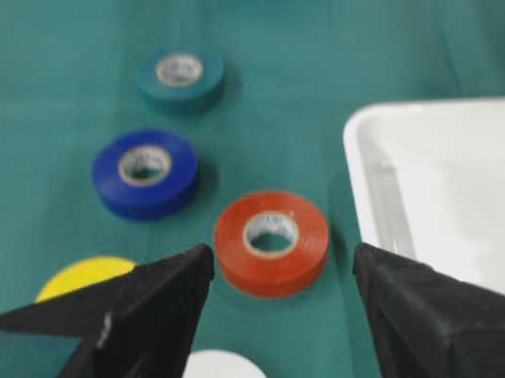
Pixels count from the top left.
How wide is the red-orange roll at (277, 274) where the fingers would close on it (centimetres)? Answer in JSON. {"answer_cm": 7.1}
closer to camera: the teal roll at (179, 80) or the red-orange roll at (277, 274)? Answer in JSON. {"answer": "red-orange roll"}
